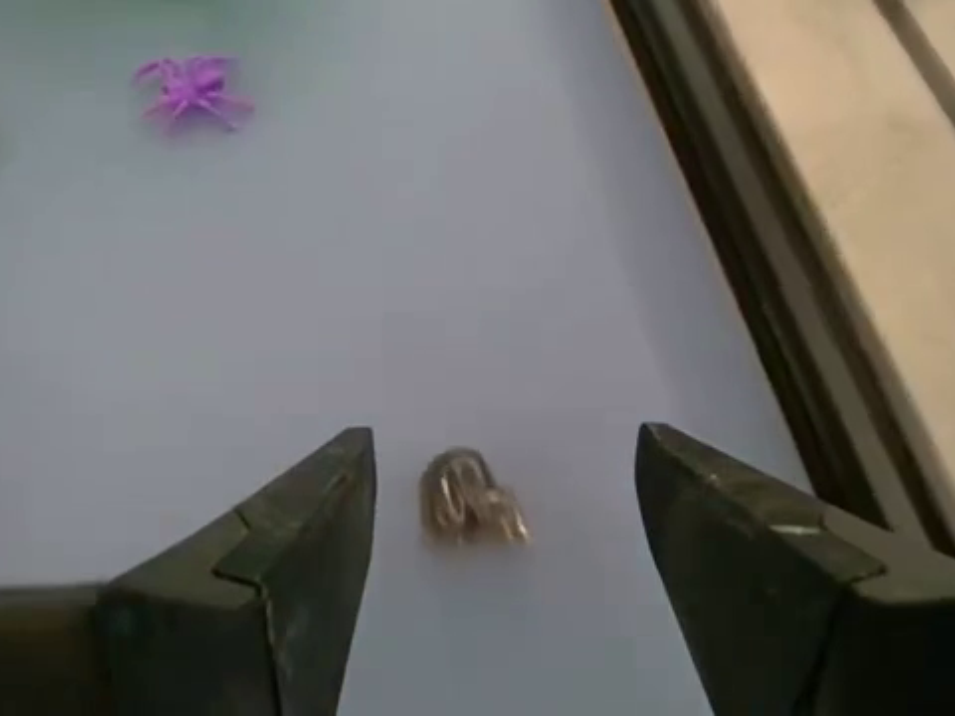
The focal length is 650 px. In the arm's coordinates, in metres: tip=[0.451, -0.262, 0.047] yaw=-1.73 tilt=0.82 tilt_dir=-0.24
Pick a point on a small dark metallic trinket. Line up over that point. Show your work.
Small dark metallic trinket: at (472, 496)
Going straight down, the gripper lands at: (471, 521)
Error right in the picture ≈ 0.000 m
Error up in the picture ≈ 0.006 m
Picture right, in the arm's axes = (cos(yaw), sin(yaw)) = (cos(-1.73), sin(-1.73)) = (-0.159, -0.987)
Picture up, in the arm's axes = (-sin(yaw), cos(yaw)) = (0.987, -0.159)
Move = error right · picture right + error up · picture up = 0.000 · (-0.159, -0.987) + 0.006 · (0.987, -0.159) = (0.006, -0.001) m
Target = tip + move = (0.451, -0.262) + (0.006, -0.001) = (0.457, -0.263) m
Length of the move = √(0.006² + (-0.001)²) = 0.006 m
Lined up before moving (within 0.02 m)? 0.006 < 0.02, so yes
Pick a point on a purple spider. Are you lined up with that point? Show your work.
Purple spider: at (193, 88)
Going straight down, the gripper lands at: (471, 521)
Error right in the picture ≈ -0.083 m
Error up in the picture ≈ 0.126 m
Picture right, in the arm's axes = (cos(yaw), sin(yaw)) = (cos(-1.73), sin(-1.73)) = (-0.159, -0.987)
Picture up, in the arm's axes = (-sin(yaw), cos(yaw)) = (0.987, -0.159)
Move = error right · picture right + error up · picture up = -0.083 · (-0.159, -0.987) + 0.126 · (0.987, -0.159) = (0.138, 0.062) m
Target = tip + move = (0.451, -0.262) + (0.138, 0.062) = (0.589, -0.200) m
Length of the move = √(0.138² + 0.062²) = 0.151 m
Lined up (within 0.02 m)? 0.151 ≥ 0.02, so no
